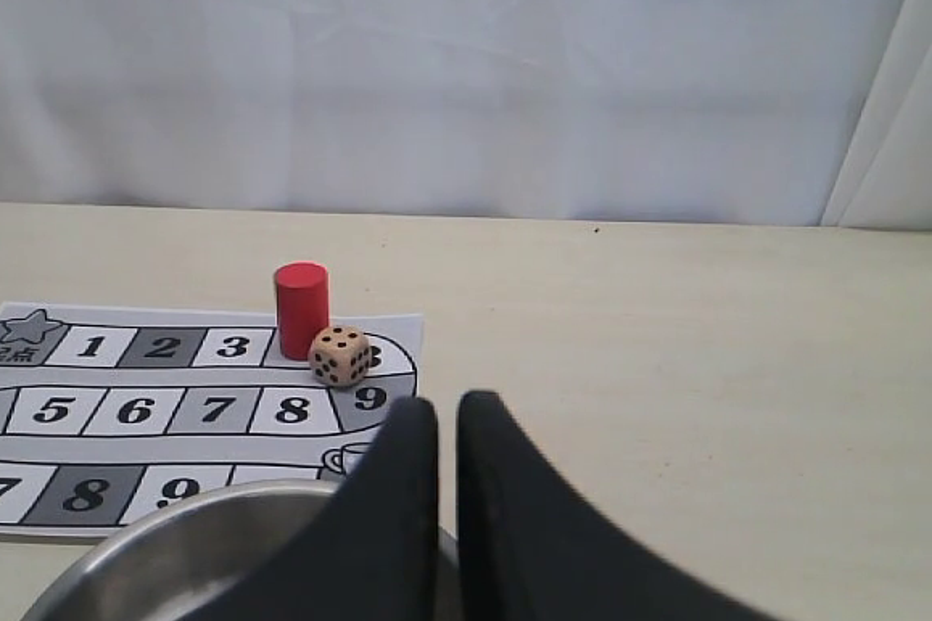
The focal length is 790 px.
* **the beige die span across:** 3.8 cm.
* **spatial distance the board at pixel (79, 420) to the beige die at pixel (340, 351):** 15.4 cm.
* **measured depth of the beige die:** 47.3 cm.
